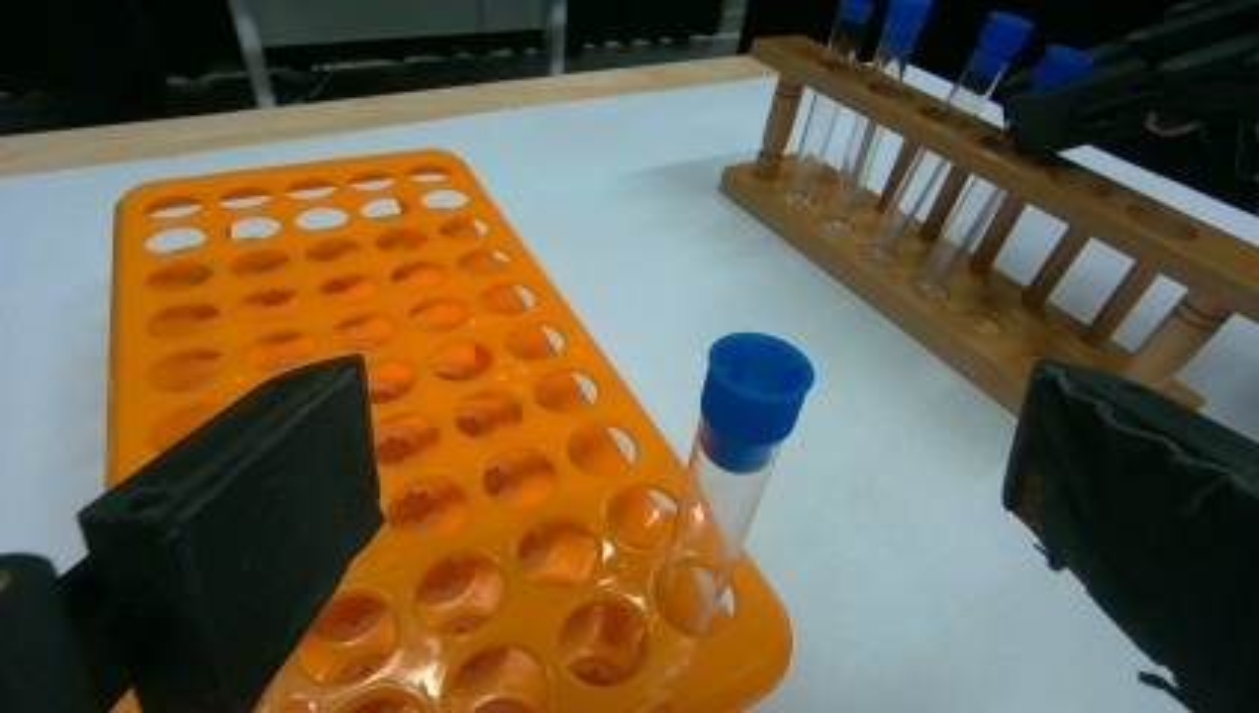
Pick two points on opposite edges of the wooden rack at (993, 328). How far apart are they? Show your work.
Physical size ≈ 21.5 cm
Edge pixels: (759, 155), (1193, 355)
Apparent size = √((1193 - 759)² + (355 - 155)²) = 478 px
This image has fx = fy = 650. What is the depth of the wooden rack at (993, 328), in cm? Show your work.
Depth = focal length × physical size / apparent size = 650 × 21.5 / 478 = 29.2 cm
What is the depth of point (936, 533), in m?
0.219
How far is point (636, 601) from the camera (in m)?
0.138
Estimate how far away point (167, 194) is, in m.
0.230
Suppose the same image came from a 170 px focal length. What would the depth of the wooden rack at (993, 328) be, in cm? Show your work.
Depth = focal length × physical size / apparent size = 170 × 21.5 / 478 = 7.6 cm
